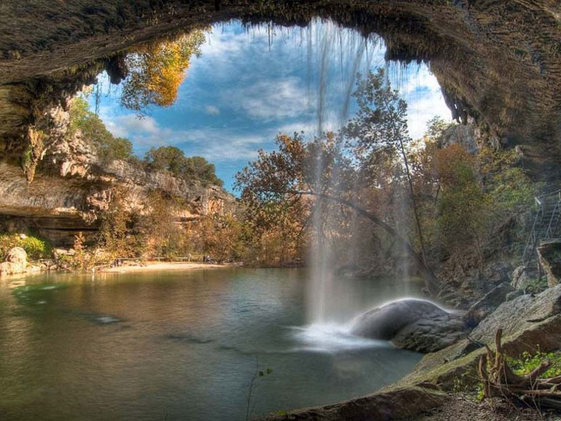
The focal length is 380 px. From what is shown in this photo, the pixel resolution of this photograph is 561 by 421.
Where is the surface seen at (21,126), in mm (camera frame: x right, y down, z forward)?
(-5347, -1730, 7776)

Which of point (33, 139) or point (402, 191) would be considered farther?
point (402, 191)

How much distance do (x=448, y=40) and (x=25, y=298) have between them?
55.6 ft

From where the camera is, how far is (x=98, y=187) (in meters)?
30.6

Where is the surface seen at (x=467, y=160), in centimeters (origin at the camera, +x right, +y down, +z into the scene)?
(1043, -281, 2094)

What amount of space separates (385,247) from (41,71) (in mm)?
23082

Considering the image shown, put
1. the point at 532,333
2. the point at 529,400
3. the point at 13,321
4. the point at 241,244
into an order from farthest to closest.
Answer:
the point at 241,244
the point at 13,321
the point at 532,333
the point at 529,400

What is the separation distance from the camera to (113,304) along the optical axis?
1456cm

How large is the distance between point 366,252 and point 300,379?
20234 millimetres

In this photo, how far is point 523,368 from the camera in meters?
4.00

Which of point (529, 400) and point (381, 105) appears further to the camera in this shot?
point (381, 105)

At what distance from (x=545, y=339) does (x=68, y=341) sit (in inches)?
386

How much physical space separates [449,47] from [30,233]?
108ft

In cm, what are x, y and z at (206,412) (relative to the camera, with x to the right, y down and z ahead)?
(-110, 301, 559)

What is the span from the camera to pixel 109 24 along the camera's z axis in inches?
153

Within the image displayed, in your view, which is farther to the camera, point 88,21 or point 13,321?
point 13,321

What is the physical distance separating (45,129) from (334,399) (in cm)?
962

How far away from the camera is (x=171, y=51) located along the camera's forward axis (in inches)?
455

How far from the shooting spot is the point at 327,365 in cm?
770

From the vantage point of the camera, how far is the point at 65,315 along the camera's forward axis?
1229 cm

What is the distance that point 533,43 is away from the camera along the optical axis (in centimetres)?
492

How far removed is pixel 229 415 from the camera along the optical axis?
5517mm

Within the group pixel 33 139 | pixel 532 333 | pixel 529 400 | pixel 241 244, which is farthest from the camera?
pixel 241 244
